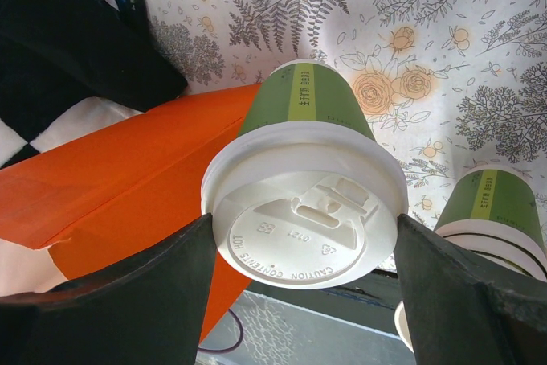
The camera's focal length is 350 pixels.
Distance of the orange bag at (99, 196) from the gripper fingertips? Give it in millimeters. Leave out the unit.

126

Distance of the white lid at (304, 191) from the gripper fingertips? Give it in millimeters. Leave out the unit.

27

